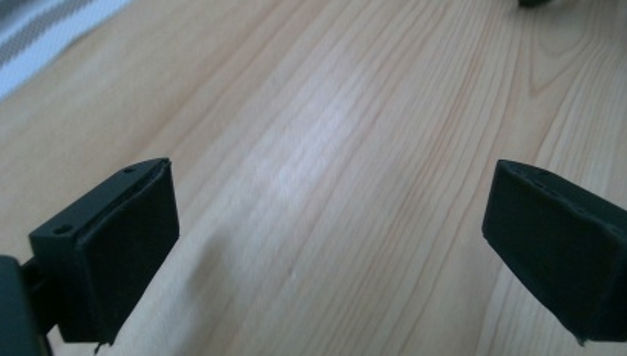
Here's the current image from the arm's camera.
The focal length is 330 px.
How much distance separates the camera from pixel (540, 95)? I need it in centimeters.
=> Approx. 15.7 centimeters.
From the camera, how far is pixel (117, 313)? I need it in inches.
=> Approx. 2.6 inches.
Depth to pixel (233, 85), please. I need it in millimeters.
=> Approx. 149 millimeters.
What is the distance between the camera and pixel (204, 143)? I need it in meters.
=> Approx. 0.136 meters.
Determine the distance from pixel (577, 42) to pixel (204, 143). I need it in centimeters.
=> Approx. 19.4 centimeters.
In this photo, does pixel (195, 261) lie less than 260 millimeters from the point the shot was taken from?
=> Yes.
